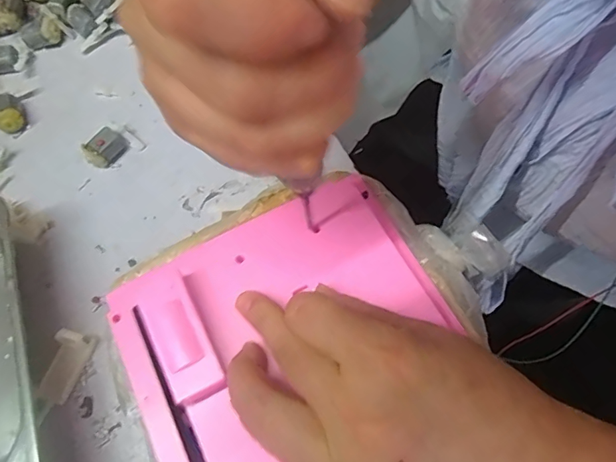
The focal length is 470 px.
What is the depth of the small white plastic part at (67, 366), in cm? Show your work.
Edge pixels: (78, 332), (55, 404)
Actual span: about 4.5 cm
Apparent span = sqrt((78 - 55)^2 + (404 - 332)^2) = 76 px
Distance = focal length * actual span / apparent span = 470 * 4.5 / 76 = 27.8 cm
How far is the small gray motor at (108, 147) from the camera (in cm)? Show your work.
Edge pixels: (88, 161), (121, 134)
Actual span: about 3.1 cm
Apparent span = sqrt((121 - 88)^2 + (161 - 134)^2) = 43 px
Distance = focal length * actual span / apparent span = 470 * 3.1 / 43 = 33.9 cm
